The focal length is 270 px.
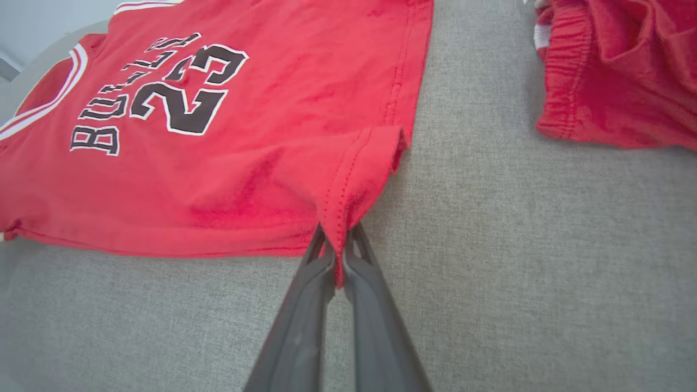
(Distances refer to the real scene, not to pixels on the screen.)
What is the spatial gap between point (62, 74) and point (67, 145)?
143 mm

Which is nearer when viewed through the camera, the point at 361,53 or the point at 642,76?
the point at 642,76

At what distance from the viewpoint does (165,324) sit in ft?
0.48

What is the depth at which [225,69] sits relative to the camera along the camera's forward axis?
0.21 meters

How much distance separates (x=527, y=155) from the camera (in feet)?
0.45

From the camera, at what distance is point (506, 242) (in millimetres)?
123

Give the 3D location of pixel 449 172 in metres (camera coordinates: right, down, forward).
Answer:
(0.053, -0.011, 0.140)

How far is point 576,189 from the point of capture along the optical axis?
125 mm

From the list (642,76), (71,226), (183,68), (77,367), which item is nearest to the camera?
(642,76)

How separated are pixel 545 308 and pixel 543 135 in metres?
0.09

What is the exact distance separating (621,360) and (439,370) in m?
0.07

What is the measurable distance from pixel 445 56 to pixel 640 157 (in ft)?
0.39

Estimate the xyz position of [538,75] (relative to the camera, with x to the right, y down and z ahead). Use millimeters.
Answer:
(113, -70, 156)

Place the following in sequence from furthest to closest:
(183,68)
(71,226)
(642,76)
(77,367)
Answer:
1. (183,68)
2. (71,226)
3. (77,367)
4. (642,76)

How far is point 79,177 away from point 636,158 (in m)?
0.35

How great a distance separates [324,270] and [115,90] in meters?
0.29

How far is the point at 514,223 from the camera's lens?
0.411 ft

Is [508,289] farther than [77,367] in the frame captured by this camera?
No

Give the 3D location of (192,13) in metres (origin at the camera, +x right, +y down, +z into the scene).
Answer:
(-0.167, -0.195, 0.282)

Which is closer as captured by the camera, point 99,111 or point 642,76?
point 642,76

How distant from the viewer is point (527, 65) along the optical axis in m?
0.16

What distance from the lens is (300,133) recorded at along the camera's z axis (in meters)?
0.17

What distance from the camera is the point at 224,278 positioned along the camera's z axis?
0.15m
